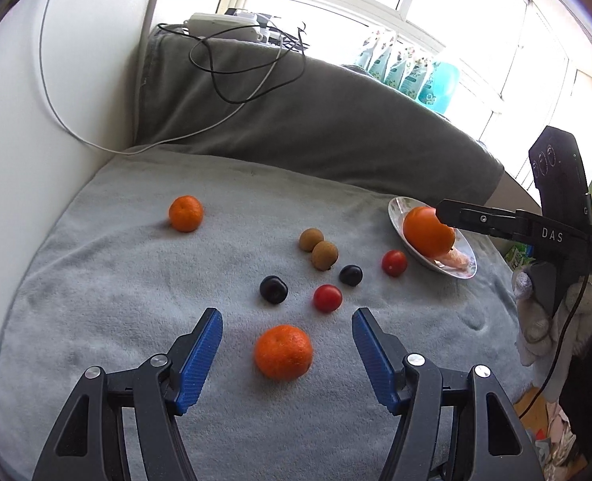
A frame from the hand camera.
If you measured straight from pixel (x=464, y=228) to pixel (x=259, y=101) with a ruler, what would you get? No need to be exact. 334 millimetres
Estimate depth: pixel (x=166, y=349). No need to be exact. 141 millimetres
From the camera, how far is pixel (x=313, y=270)? No need to be exact. 246 millimetres
What's the z-distance of pixel (x=259, y=101) from the camera? No need to be exact. 337 millimetres
